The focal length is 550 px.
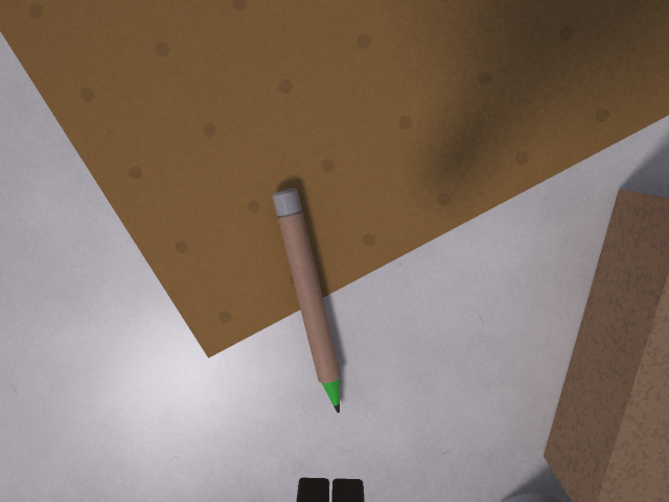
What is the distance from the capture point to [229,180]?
237 mm

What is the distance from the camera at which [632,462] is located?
210 mm

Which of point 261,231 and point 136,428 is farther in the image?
point 136,428

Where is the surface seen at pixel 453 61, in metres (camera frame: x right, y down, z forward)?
(0.049, -0.078, 0.227)

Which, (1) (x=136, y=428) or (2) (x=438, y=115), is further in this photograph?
(1) (x=136, y=428)

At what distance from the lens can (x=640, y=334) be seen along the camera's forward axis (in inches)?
8.07

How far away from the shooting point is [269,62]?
22.7cm

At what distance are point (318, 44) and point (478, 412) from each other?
18.1 cm

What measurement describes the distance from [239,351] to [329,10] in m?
0.153

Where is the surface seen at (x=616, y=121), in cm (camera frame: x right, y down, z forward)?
(11.9, -5.4, 23.2)

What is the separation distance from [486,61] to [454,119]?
26 mm

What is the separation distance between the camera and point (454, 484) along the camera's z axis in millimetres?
268

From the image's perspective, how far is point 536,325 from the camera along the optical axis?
0.824 feet

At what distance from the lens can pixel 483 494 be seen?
10.61 inches

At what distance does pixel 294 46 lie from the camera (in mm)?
225

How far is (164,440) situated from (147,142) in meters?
0.140
